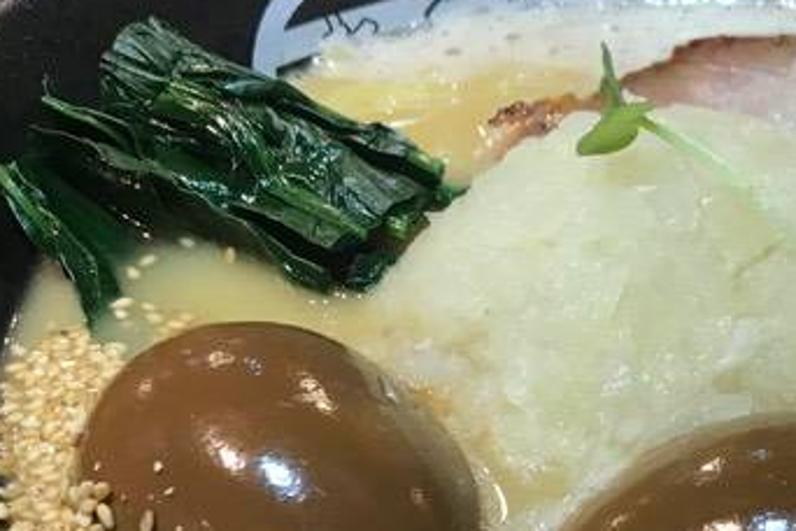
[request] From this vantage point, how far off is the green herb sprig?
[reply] It's about 33 centimeters away.
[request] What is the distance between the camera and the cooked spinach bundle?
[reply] Estimated at 34 centimeters.
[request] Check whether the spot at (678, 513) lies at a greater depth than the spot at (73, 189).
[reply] No
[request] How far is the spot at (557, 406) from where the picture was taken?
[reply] Looks like 31 centimeters.
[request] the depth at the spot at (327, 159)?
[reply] It's roughly 35 centimeters from the lens.
